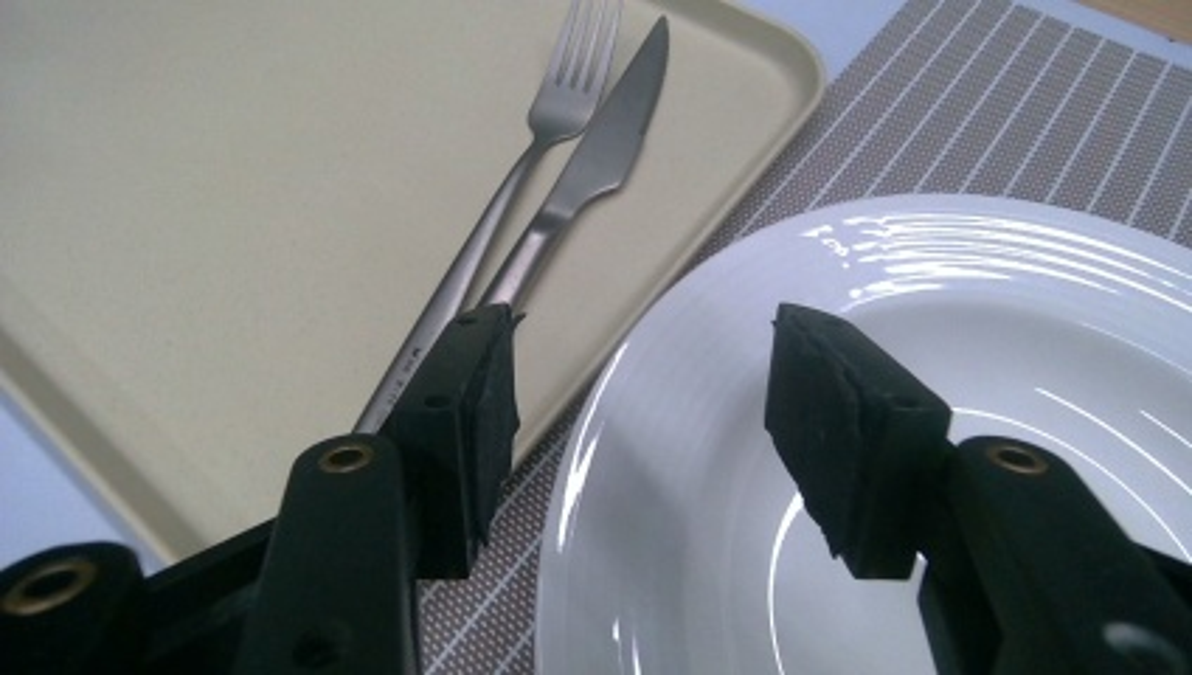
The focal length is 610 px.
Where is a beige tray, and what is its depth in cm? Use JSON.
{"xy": [260, 147], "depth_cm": 22.1}
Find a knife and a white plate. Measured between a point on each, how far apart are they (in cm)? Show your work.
Knife: pixel (597, 170), depth ≈ 21.1 cm
White plate: pixel (1024, 299), depth ≈ 16.2 cm
Offset across the image ≈ 12.3 cm
Depth offset = 21.1 − 16.2 = 4.9 cm
Total distance = √(offset across the image² + depth offset²) = √(12.3² + 4.9²) = 13.2 cm
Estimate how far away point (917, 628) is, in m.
0.144
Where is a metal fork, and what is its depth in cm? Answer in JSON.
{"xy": [569, 91], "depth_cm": 23.2}
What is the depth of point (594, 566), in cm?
12.4
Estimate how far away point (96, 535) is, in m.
0.159
